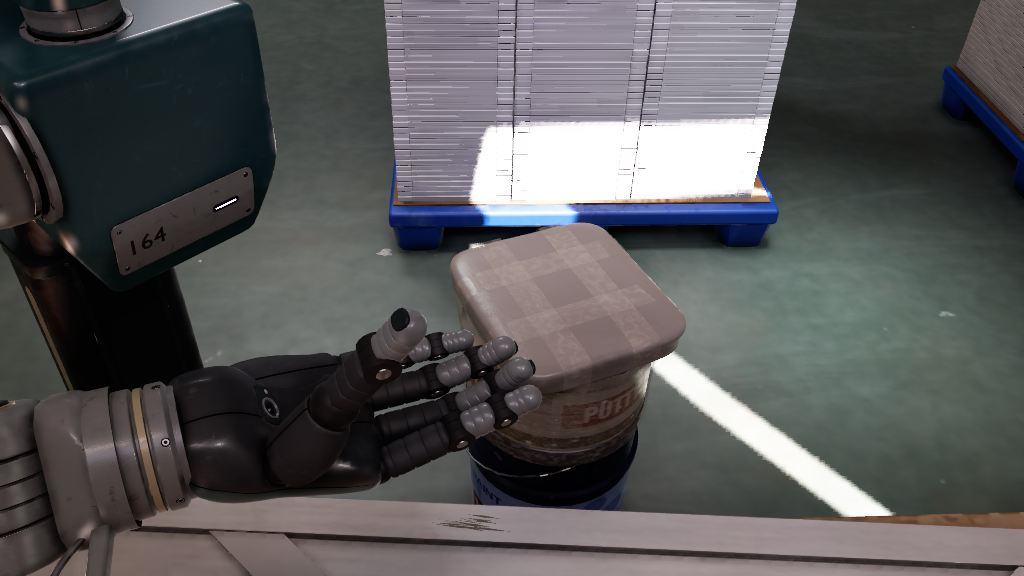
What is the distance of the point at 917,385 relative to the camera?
2.038m

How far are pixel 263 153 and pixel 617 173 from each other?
160.7 centimetres

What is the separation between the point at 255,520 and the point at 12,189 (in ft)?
1.174

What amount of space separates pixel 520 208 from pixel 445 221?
20.1 centimetres

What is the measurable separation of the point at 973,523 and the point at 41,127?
0.882m

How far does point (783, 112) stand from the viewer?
9.985 feet

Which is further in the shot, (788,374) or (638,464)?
(788,374)

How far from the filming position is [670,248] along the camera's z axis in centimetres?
242.4

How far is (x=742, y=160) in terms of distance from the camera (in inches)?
90.29

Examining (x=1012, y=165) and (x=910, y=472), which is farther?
(x=1012, y=165)

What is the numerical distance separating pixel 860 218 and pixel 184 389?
2.465m

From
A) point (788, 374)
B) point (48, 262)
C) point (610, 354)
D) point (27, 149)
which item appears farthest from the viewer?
point (788, 374)

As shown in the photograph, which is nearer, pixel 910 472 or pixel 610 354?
pixel 610 354

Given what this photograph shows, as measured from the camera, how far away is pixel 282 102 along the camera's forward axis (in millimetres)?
3016

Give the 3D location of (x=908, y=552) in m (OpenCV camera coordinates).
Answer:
(0.363, 0.242, 0.801)

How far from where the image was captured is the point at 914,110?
307.7cm

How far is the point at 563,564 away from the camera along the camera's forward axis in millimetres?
790

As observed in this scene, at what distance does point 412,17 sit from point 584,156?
0.561 meters

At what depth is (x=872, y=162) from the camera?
2.800 m

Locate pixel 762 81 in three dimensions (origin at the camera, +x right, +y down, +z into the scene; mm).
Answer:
(615, -507, 2150)

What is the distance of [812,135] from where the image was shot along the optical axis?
2925 mm

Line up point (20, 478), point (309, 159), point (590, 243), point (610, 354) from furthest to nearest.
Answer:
1. point (309, 159)
2. point (590, 243)
3. point (610, 354)
4. point (20, 478)

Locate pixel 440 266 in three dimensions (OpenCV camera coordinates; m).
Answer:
(-0.191, -0.057, 2.339)
